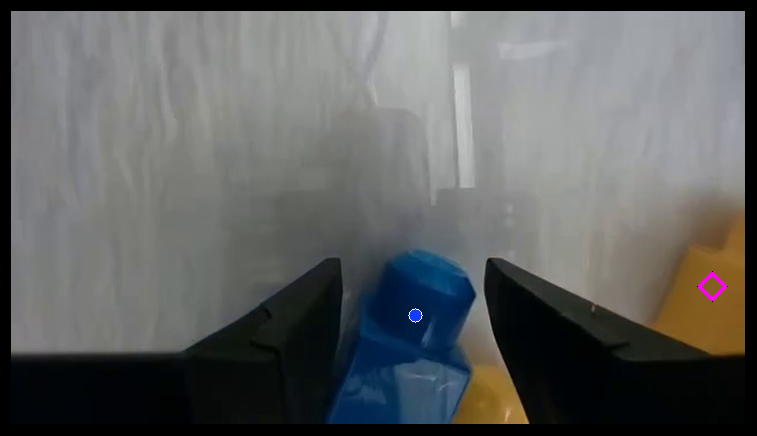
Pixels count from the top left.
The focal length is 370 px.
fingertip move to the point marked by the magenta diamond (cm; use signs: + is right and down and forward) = (9.0, 0.4, 0.1)
